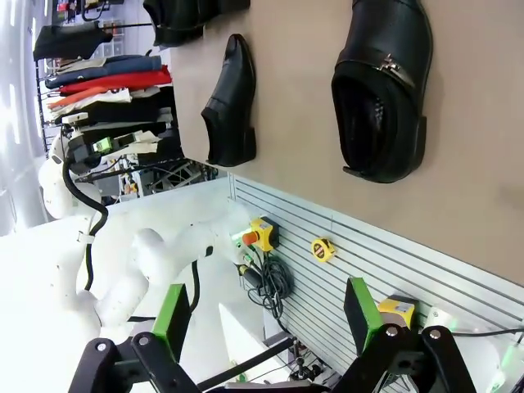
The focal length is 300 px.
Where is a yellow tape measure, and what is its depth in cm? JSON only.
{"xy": [322, 250], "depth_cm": 71.1}
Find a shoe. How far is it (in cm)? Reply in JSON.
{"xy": [385, 60], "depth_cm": 24.8}
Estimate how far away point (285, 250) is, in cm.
89.4
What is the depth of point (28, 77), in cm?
417.5
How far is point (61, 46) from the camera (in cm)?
137.3
